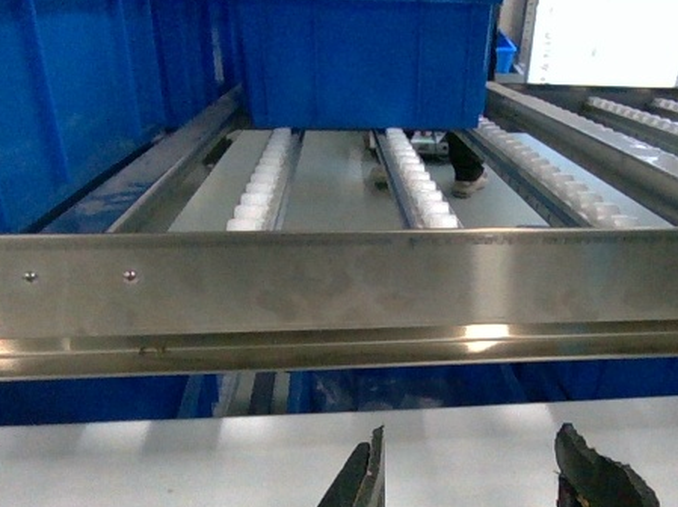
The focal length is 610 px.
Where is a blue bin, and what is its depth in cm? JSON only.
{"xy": [320, 68], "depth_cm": 79.2}
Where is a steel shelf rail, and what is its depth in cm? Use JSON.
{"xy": [12, 308], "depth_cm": 35.9}
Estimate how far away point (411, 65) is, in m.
0.80
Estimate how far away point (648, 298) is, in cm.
40.6
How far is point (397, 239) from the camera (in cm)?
35.9
